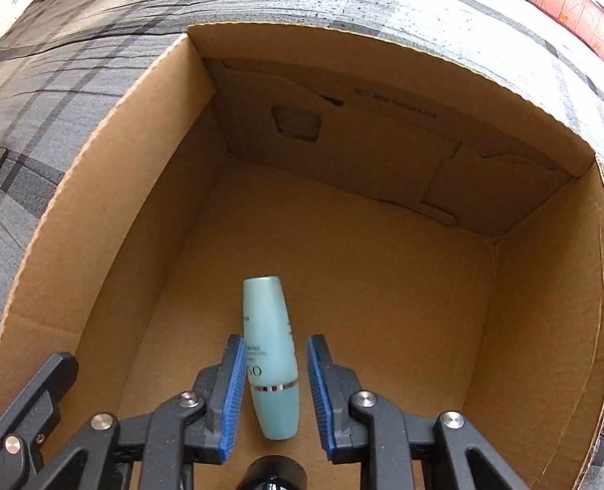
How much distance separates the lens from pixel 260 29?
0.107 metres

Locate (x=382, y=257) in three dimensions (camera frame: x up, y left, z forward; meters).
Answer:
(-0.008, -0.051, 0.181)

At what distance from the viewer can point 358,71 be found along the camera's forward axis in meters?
0.115

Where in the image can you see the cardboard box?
(545, 319)

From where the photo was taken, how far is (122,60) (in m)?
0.280

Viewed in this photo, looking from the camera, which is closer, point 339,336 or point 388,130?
point 388,130

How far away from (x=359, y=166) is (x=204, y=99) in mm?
98

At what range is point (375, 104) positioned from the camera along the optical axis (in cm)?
12.8

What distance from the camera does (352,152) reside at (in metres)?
0.166

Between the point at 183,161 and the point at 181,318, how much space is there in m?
0.096

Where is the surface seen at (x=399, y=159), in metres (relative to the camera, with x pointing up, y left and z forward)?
(0.049, -0.056, 0.156)

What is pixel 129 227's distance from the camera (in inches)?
4.52

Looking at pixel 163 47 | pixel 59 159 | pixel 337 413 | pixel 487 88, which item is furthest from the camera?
pixel 163 47

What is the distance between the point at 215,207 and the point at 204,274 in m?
0.047

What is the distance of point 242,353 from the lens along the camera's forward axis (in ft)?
0.362

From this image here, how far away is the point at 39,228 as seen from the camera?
7.3 cm

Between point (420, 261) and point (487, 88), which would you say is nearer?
point (487, 88)

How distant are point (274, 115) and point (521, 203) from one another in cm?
15.6
